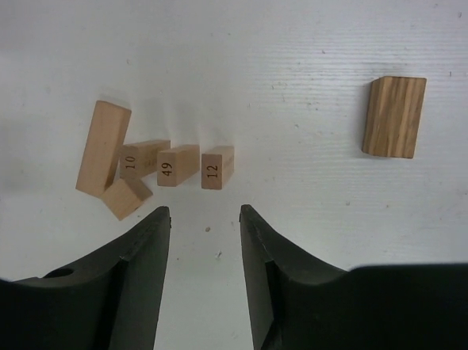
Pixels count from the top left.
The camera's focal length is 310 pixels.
If you removed whichever of the small cube seen at (x=124, y=196) or the wood block seen at (x=397, y=98) is further left in the image, which would remain?
Answer:
the wood block
Which way must the camera pan, left or right, for the wood block seen at (x=397, y=98) to leave the frame without ever passing the middle?
Answer:
left
If this image were spun half a turn, would the gripper appear right of the small cube seen at (x=124, y=196)?
Answer:
no
